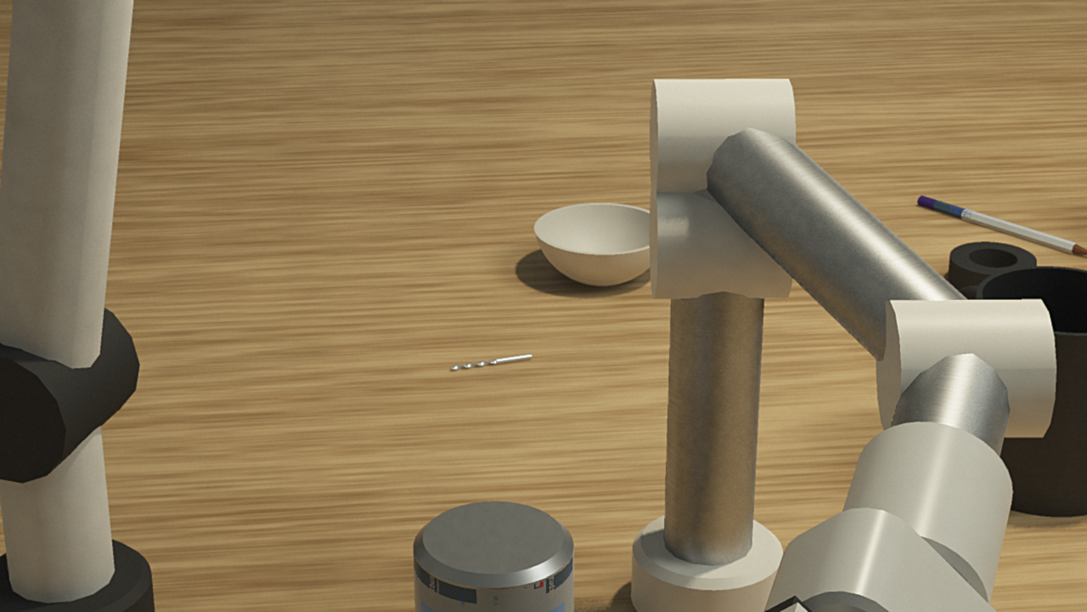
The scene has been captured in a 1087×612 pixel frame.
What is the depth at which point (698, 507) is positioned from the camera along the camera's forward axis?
3.246ft

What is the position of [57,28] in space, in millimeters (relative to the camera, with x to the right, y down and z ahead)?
(-197, -112, 846)

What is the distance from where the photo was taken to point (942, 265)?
142.0 centimetres

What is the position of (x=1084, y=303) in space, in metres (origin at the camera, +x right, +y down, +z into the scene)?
(0.298, -0.001, 1.149)

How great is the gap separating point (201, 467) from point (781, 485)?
0.321 m

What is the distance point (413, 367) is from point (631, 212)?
0.751 feet

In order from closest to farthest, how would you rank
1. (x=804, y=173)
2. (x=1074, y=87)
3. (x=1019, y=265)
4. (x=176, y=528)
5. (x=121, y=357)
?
(x=804, y=173), (x=121, y=357), (x=176, y=528), (x=1019, y=265), (x=1074, y=87)

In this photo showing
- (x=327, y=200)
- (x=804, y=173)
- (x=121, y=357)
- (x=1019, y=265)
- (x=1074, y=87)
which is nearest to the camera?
(x=804, y=173)

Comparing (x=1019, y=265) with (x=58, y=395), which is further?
(x=1019, y=265)

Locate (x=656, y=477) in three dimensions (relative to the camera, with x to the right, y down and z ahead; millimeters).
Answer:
(62, 94, 1152)

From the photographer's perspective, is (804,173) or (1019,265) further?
(1019,265)

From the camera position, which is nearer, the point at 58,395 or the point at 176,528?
the point at 58,395

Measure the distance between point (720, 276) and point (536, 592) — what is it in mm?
181

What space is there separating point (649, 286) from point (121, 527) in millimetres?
429

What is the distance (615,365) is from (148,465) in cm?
29.3

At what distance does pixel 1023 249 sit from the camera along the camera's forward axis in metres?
1.397

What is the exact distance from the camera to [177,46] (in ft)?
6.125

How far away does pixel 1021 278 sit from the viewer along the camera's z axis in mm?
1148

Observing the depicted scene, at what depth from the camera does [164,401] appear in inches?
48.56

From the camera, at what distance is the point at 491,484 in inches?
45.05

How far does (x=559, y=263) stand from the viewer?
1.372m

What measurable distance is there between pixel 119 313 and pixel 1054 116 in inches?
31.08

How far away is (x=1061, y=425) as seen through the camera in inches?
42.92
